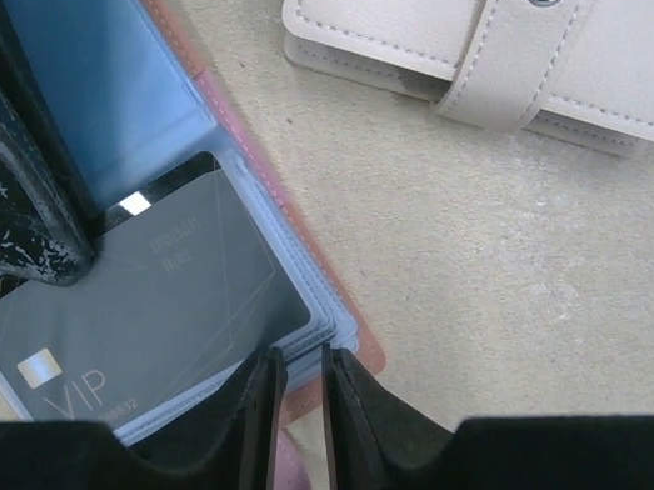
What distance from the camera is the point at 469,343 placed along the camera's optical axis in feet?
0.554

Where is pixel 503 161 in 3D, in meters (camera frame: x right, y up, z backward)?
(0.050, 0.024, -0.156)

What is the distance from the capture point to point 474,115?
13.5 cm

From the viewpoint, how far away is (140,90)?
0.141 meters

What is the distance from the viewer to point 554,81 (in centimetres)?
12.3

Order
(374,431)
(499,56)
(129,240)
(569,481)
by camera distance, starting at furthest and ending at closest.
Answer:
(129,240) > (499,56) > (374,431) > (569,481)

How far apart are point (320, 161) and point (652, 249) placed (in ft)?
0.335

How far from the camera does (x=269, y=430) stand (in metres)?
0.122

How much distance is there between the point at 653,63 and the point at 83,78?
138 mm

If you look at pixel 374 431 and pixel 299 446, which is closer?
pixel 374 431

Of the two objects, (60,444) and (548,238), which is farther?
(548,238)

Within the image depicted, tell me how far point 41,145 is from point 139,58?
3.6 cm

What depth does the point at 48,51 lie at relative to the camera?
0.445 feet

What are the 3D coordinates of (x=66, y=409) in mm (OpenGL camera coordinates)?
(-75, -47, -153)

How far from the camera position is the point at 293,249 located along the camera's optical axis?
0.153 metres

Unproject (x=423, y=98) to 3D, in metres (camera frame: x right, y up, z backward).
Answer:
(0.026, 0.039, -0.146)

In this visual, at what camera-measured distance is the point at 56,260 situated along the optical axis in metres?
0.134

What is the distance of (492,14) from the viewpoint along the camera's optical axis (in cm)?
11.7

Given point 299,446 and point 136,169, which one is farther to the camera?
point 299,446

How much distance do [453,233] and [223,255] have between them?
0.067 m

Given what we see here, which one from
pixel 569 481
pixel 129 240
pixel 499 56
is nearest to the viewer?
pixel 569 481

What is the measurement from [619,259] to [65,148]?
158 mm

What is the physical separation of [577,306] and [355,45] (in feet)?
0.344
